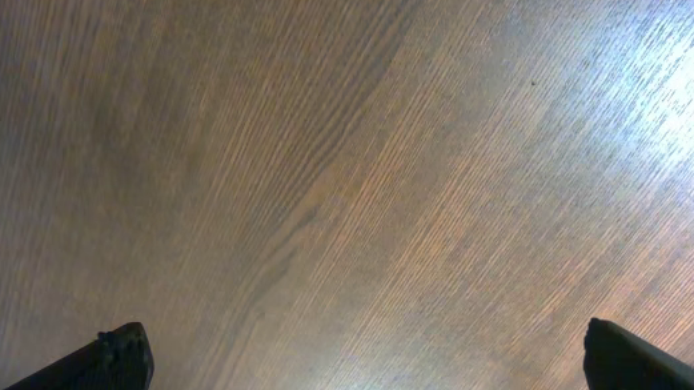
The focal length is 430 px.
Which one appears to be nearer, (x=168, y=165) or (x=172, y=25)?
(x=172, y=25)

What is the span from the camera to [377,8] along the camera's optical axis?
0.825 feet

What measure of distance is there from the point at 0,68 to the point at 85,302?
17.9cm

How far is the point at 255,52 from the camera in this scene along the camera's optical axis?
265 mm

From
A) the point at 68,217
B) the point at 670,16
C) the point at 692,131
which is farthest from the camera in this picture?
the point at 68,217

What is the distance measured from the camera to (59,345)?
0.361 metres

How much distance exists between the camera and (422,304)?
0.323 meters

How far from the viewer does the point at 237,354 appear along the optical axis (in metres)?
0.352

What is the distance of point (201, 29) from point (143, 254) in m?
0.169

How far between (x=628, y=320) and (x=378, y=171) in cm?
22.1

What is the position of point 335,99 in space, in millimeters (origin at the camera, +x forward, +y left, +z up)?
(272, 7, 61)

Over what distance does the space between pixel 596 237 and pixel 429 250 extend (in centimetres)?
11.5

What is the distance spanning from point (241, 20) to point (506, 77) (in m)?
0.164

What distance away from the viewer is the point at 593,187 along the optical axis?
282 millimetres

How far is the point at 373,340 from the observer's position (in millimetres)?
338

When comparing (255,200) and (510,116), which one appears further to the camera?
(255,200)

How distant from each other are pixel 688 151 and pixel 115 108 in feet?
1.219

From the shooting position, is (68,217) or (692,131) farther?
(68,217)

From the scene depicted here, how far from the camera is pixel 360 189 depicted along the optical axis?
0.293m

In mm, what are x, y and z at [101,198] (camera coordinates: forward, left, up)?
(308, 173, -3)

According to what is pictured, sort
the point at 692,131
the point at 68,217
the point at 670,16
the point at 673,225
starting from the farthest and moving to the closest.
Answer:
the point at 68,217
the point at 673,225
the point at 692,131
the point at 670,16

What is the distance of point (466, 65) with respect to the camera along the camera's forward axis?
0.260 metres

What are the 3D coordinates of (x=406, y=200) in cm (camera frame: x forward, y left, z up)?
(29.4, -4.1, -0.3)
